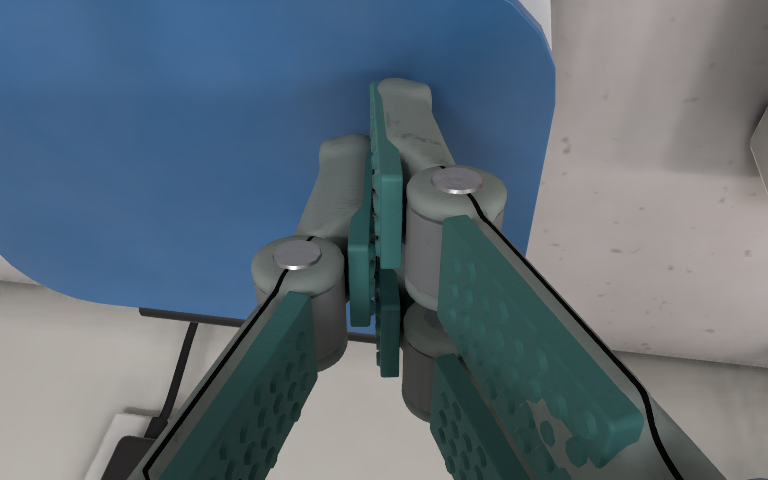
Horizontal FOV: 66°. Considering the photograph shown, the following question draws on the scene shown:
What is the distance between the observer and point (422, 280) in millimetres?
91

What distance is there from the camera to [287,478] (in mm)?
381

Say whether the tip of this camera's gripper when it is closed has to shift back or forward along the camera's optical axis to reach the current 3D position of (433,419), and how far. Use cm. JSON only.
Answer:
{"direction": "back", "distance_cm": 2.9}

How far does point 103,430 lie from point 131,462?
65mm

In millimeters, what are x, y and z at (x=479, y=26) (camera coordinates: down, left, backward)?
(-45, -20, -125)

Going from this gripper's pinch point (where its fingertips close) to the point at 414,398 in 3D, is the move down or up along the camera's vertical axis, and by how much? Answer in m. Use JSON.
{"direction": "down", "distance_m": 0.037}

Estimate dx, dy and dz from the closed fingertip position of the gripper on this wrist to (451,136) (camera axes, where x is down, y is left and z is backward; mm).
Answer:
(-17, -19, -18)

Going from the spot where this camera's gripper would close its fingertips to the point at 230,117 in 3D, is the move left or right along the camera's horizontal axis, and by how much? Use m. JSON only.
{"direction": "left", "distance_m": 0.038}

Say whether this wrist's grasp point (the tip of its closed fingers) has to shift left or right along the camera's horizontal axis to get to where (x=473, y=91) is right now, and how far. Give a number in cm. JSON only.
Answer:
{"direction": "right", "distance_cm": 2.3}

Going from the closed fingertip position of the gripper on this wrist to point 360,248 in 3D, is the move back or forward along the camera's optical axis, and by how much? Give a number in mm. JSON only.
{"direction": "back", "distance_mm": 32}

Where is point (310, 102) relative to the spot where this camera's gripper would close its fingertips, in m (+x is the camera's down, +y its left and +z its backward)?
(-0.026, 0.016, -0.017)

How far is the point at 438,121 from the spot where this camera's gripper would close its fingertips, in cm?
3.0

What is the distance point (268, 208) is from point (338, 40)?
0.211 ft

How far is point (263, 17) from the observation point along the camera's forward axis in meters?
0.132

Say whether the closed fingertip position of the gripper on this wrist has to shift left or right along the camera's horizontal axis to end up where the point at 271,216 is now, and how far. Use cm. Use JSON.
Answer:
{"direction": "left", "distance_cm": 3.3}

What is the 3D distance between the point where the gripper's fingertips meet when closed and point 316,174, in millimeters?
41

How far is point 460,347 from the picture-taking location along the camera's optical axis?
8.1 cm

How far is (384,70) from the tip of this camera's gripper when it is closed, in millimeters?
31

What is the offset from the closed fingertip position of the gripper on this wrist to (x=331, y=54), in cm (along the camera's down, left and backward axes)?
(-3.4, 1.0, -0.6)

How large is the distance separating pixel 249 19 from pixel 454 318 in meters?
0.088
